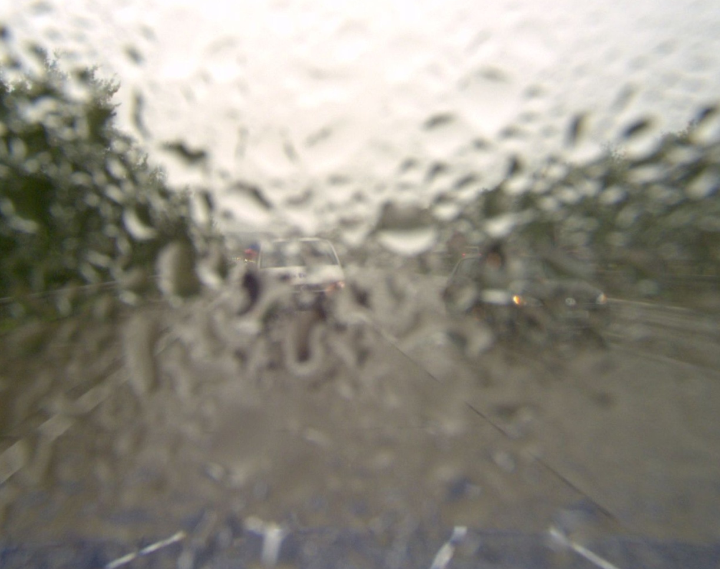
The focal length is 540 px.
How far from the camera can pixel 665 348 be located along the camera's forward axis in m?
9.50

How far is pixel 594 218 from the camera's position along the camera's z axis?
64.7 m

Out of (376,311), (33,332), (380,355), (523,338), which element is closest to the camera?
(380,355)

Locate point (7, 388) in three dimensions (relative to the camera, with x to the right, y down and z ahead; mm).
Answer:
(-4694, 1385, 6515)

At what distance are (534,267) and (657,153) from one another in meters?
41.7

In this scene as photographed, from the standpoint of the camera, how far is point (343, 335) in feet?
36.5

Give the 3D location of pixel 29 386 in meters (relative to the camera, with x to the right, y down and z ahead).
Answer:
(-4.47, 1.37, 6.64)

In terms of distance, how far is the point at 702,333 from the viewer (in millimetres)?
11218

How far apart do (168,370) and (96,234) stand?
2627 cm

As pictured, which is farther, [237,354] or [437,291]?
[437,291]

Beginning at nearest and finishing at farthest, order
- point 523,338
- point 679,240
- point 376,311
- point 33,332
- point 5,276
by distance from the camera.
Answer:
1. point 523,338
2. point 33,332
3. point 376,311
4. point 5,276
5. point 679,240

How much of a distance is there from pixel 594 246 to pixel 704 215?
1409 cm

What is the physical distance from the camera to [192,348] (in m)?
9.31

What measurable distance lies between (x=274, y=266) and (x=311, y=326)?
155cm

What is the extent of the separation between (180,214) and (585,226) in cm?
4518

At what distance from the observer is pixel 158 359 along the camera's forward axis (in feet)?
27.8

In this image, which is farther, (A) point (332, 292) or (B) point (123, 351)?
(A) point (332, 292)

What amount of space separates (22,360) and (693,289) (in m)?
15.8

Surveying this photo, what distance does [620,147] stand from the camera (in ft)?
224

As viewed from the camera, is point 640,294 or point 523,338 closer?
point 523,338

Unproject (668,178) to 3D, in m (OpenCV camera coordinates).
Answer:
(29.06, -10.44, 57.04)

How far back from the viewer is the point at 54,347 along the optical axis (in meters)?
9.62

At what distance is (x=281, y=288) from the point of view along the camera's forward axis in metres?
10.2
